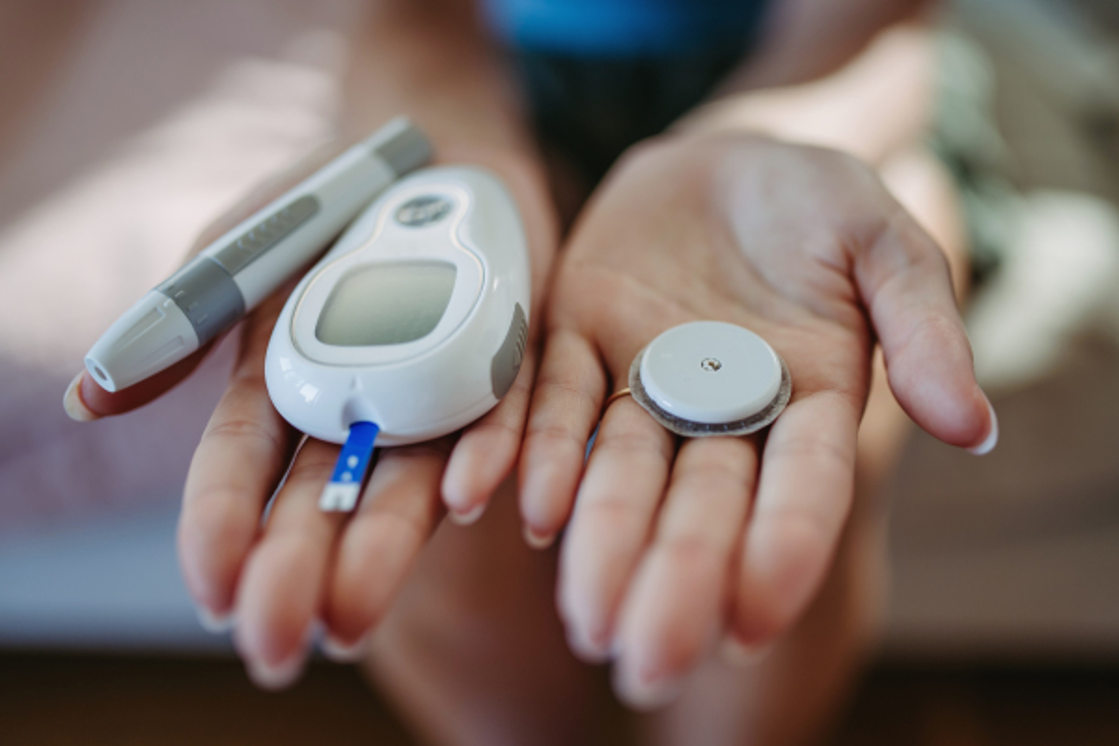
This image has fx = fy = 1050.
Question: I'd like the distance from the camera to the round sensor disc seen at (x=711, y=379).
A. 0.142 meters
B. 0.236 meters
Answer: B.

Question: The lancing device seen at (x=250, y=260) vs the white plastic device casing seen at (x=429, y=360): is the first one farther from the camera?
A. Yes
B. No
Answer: A.

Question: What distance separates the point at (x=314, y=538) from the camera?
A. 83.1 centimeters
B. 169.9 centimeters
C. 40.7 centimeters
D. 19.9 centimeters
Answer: D.

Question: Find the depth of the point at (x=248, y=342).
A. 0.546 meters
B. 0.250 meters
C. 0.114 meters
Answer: B.

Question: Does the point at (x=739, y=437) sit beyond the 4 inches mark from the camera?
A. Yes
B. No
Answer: A.

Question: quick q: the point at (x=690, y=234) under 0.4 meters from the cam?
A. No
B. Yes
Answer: B.

